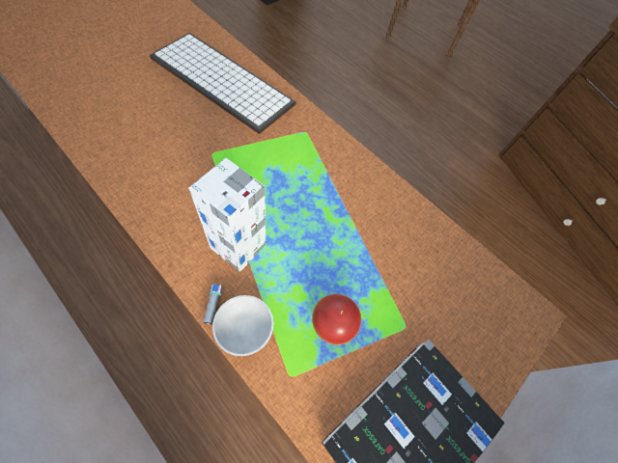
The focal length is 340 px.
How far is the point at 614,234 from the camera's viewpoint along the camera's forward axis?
130.8 cm

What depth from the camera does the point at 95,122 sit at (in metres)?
0.739

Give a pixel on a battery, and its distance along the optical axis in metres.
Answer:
(212, 304), 0.567 metres

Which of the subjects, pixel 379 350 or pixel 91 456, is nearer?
pixel 379 350

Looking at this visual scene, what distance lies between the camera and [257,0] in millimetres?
2111

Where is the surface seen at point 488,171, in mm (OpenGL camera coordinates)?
(867, 292, -1653)

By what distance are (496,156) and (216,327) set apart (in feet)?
5.487

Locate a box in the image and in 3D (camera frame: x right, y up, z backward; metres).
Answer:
(231, 212), at (-0.102, 0.025, -0.448)

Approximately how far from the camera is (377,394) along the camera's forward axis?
1.690 ft

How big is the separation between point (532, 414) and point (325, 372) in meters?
0.481

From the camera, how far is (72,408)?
28.84 inches

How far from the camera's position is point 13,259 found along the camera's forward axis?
1.040 m

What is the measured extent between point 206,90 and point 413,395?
2.492 feet

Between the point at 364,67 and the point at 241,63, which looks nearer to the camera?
the point at 241,63

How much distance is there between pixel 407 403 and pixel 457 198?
1.240m

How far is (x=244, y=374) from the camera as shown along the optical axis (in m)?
0.539

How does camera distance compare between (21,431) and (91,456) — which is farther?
(91,456)

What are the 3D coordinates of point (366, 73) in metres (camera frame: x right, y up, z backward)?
(0.319, 0.877, -1.895)

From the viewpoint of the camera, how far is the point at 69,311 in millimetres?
1160

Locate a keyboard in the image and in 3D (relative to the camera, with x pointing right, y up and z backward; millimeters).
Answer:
(224, 82), at (-202, 357, -817)

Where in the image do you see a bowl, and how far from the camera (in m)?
[242,325], 0.570 m
